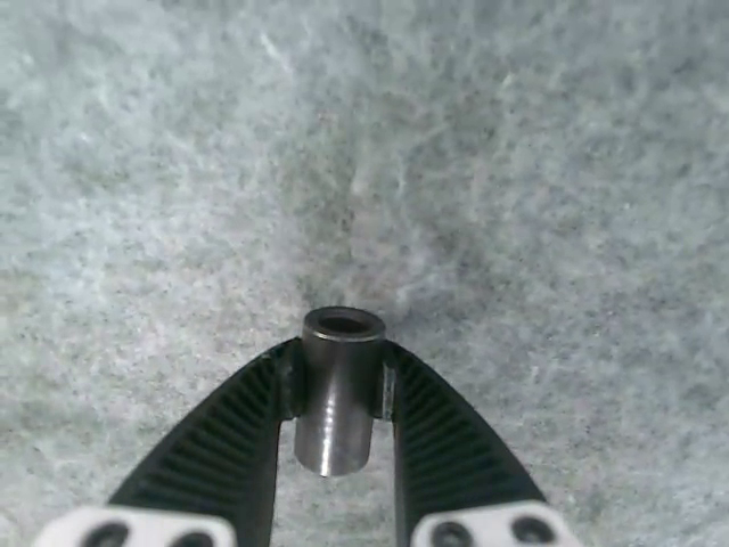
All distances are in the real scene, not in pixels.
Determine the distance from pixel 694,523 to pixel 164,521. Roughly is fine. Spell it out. one hundred sixty-one millimetres
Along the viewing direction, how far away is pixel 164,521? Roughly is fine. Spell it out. seventy-four millimetres
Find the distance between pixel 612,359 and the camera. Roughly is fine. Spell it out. one hundred thirty-seven millimetres
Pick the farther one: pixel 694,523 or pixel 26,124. pixel 694,523
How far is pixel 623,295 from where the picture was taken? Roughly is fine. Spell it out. one hundred thirty millimetres
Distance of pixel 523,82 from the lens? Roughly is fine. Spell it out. one hundred eleven millimetres
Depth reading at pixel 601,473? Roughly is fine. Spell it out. one hundred fifty-two millimetres
